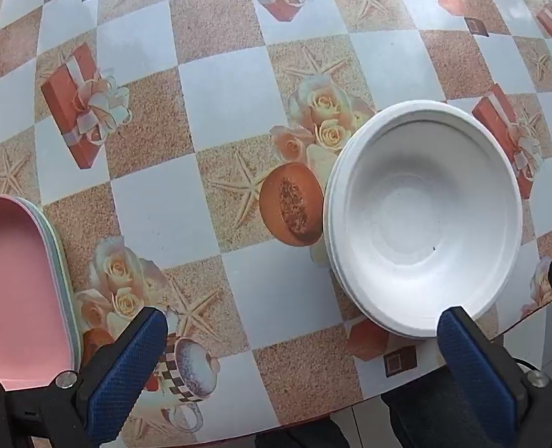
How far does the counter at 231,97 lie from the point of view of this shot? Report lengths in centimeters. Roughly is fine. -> 20 cm, roughly.
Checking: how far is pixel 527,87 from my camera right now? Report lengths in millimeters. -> It's about 217 mm away.
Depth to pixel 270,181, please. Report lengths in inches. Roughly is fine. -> Depth: 8 in.
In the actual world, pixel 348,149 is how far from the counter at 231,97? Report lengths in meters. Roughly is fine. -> ~0.09 m
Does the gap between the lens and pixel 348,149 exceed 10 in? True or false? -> False.
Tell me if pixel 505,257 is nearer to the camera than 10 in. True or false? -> True.
